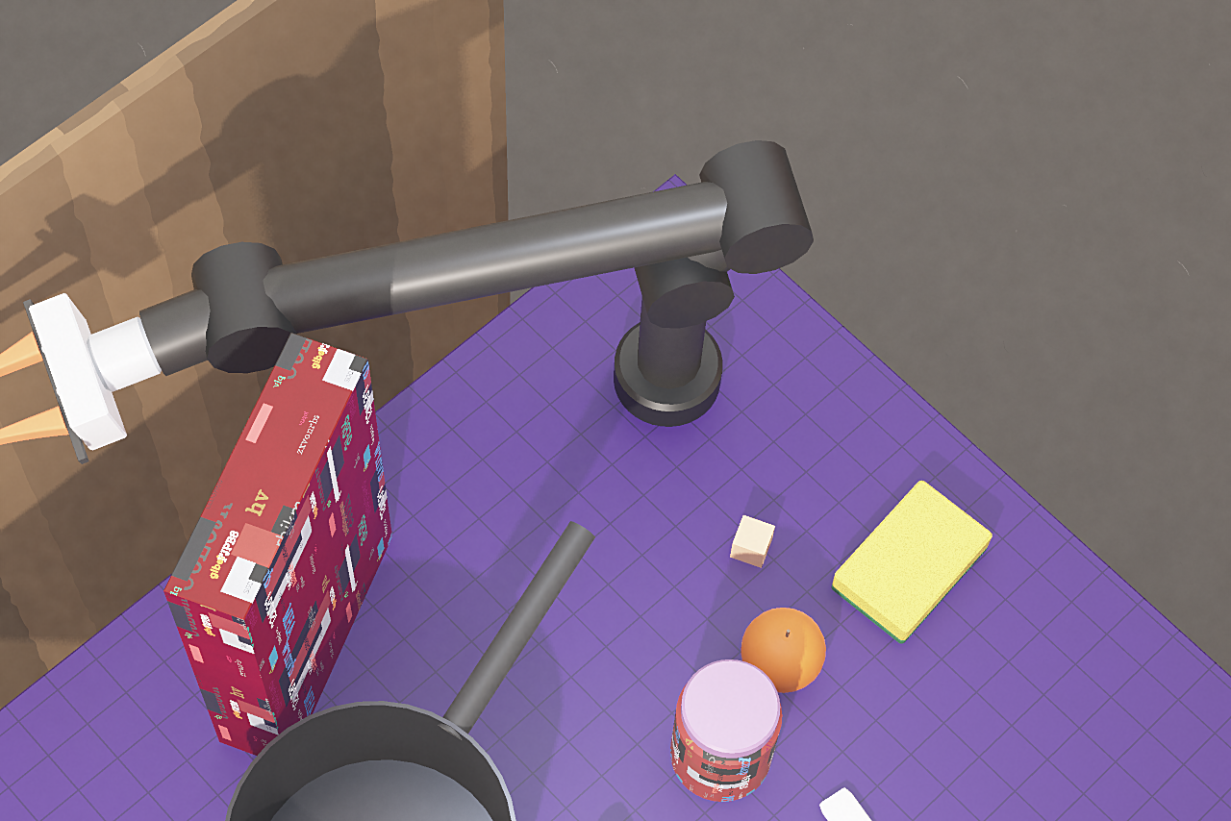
### In this picture, how far from the camera is the surface at (626, 608)? Round it.
about 1.8 m

### Please report the distance between the lens and the surface at (857, 584). Round it.
about 1.8 m

### What's the 3D distance the sponge at (911, 561) to the surface at (626, 608)? Round it.
about 0.2 m

